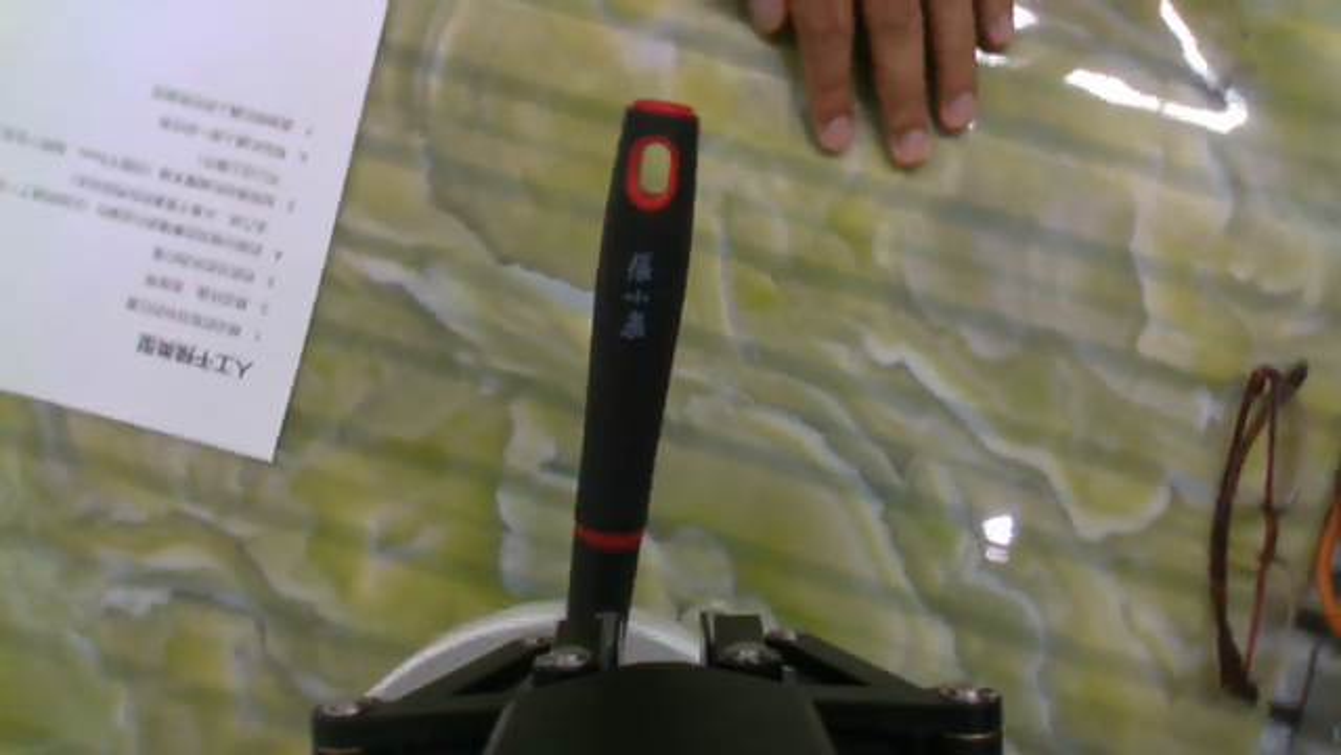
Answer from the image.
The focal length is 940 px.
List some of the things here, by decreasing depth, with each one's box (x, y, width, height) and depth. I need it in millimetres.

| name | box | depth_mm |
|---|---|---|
| white paper sheet | [0, 0, 388, 459] | 403 |
| brown eyeglasses | [1209, 363, 98, 342] | 396 |

